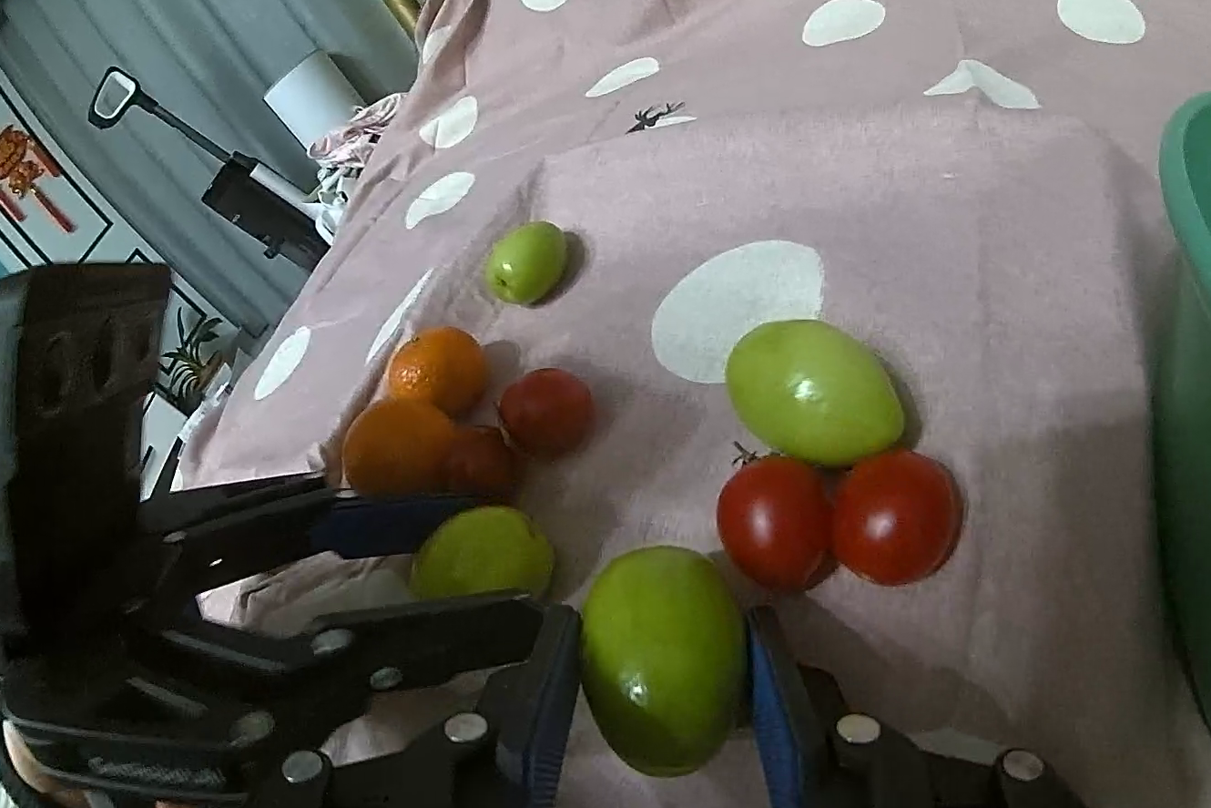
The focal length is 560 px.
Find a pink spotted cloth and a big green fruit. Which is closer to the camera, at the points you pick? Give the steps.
Pink spotted cloth: pixel (889, 115), depth: about 17.7 cm
Big green fruit: pixel (661, 617), depth: about 10.2 cm
Depths: 10.2 < 17.7
Closer to the camera: big green fruit
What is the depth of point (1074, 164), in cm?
12.6
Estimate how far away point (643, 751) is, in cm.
9.6
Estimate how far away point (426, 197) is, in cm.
40.8
